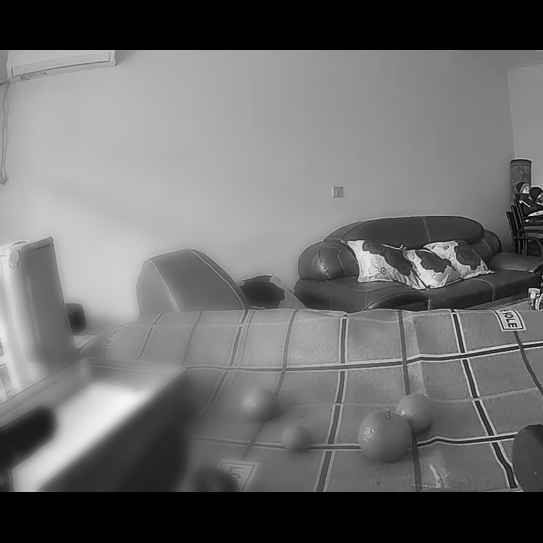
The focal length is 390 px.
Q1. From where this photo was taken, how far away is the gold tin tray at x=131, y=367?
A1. 0.49 m

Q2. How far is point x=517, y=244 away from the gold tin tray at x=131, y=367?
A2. 4.10 m

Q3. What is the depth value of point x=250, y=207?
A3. 2.86 m

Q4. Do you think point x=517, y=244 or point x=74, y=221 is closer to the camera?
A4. point x=74, y=221

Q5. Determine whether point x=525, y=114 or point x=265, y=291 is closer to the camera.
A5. point x=265, y=291

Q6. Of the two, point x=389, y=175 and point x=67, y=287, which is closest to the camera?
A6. point x=67, y=287

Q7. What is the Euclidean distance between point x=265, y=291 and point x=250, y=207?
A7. 0.87 m

